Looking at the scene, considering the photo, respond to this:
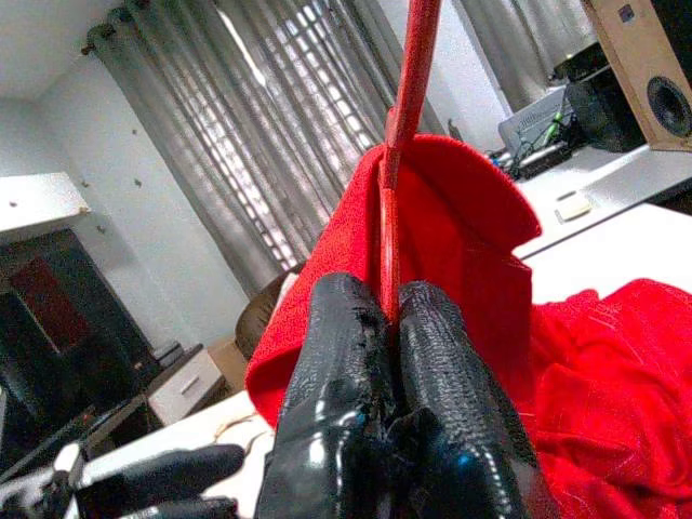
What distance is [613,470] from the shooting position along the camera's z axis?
7.99 inches

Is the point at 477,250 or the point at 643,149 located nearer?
the point at 477,250

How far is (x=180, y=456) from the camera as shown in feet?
0.720

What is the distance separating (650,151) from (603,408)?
774 mm

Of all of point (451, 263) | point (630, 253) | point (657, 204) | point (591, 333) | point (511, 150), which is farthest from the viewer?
point (511, 150)

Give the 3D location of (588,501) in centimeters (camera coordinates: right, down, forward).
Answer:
(10.5, 10.8, 19.1)

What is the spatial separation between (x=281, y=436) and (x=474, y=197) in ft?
0.402

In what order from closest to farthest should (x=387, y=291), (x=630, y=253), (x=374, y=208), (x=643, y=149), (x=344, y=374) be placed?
(x=344, y=374), (x=387, y=291), (x=374, y=208), (x=630, y=253), (x=643, y=149)

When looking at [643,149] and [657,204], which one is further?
[643,149]

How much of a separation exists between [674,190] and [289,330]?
0.706 m

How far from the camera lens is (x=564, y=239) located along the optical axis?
0.665m

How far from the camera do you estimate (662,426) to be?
216 millimetres

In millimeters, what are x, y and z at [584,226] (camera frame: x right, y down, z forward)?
(361, -44, 665)

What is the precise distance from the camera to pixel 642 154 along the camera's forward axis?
830 mm

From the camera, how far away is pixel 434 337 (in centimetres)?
6.9

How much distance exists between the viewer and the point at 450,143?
145 mm

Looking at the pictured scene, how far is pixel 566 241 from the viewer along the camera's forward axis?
66.1 cm

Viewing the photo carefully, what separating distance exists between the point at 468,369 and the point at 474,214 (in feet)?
0.360

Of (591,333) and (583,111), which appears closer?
(591,333)

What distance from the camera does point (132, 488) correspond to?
0.690ft

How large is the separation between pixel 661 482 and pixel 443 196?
6.51 inches

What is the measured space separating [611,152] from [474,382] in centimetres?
108.2

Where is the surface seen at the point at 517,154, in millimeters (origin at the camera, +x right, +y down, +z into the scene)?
(522, -312, 1345)
